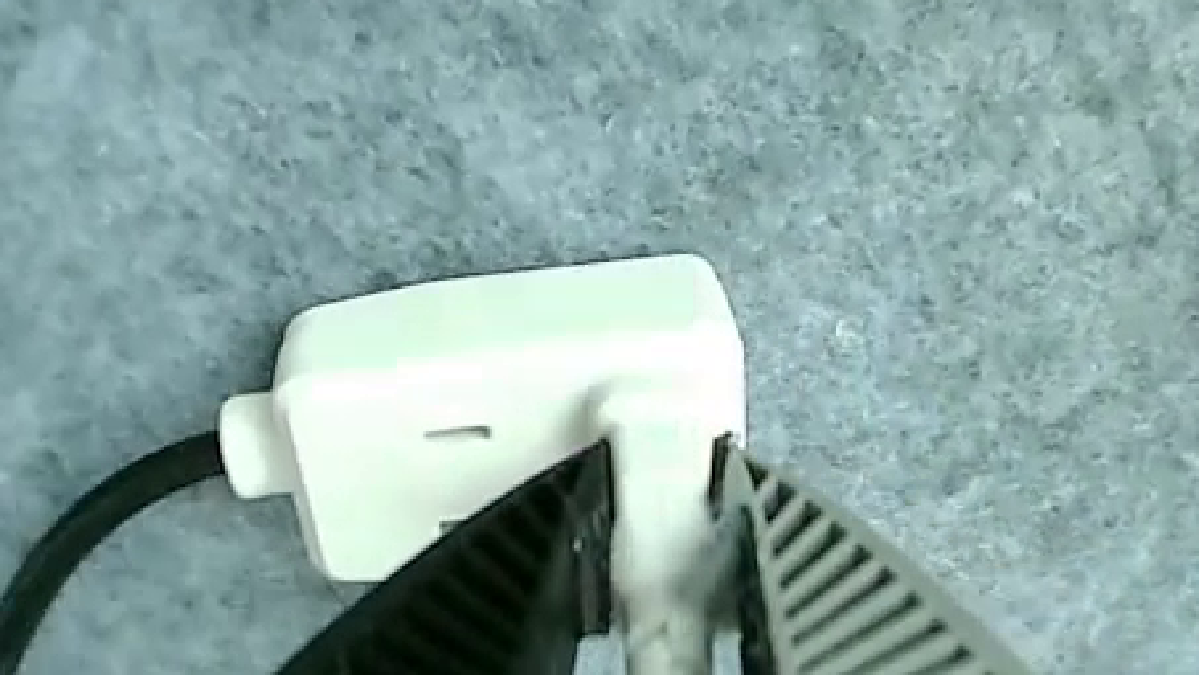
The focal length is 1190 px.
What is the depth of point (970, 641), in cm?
9.7
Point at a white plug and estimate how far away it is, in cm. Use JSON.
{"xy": [424, 395], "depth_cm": 12.1}
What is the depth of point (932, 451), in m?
0.134
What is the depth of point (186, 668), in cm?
14.3
